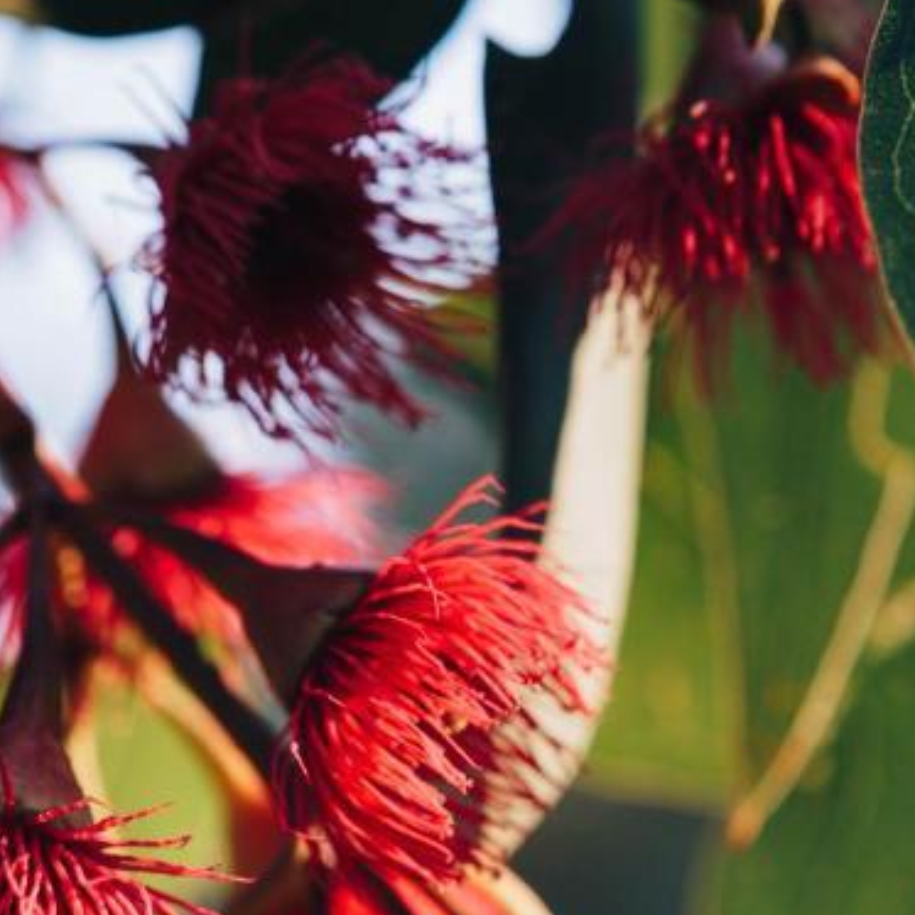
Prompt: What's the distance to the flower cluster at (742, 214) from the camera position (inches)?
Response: roughly 10.4 inches

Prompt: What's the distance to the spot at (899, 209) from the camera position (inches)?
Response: roughly 8.4 inches

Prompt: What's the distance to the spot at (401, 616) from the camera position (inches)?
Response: roughly 9.6 inches

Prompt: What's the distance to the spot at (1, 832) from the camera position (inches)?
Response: roughly 9.2 inches

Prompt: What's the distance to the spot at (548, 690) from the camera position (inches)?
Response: roughly 9.7 inches

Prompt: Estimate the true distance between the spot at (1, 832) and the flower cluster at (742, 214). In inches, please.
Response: roughly 2.8 inches

